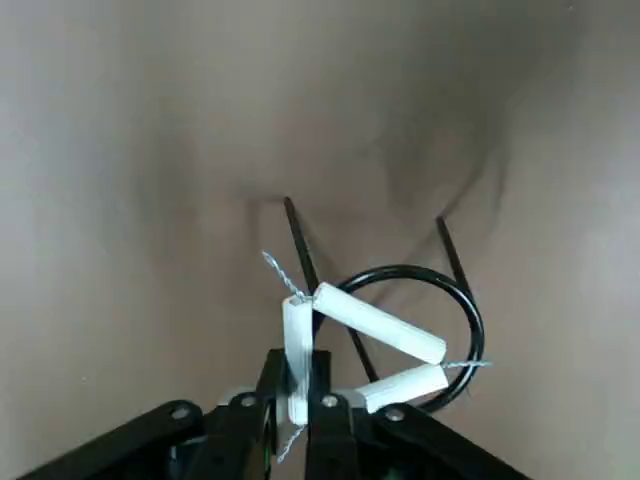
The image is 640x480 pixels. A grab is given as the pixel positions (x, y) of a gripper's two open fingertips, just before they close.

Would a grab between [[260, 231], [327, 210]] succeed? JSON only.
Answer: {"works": false, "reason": "slips"}

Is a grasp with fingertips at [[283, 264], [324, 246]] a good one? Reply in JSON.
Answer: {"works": true}

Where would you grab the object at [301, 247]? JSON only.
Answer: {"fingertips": [[281, 253], [320, 240]]}

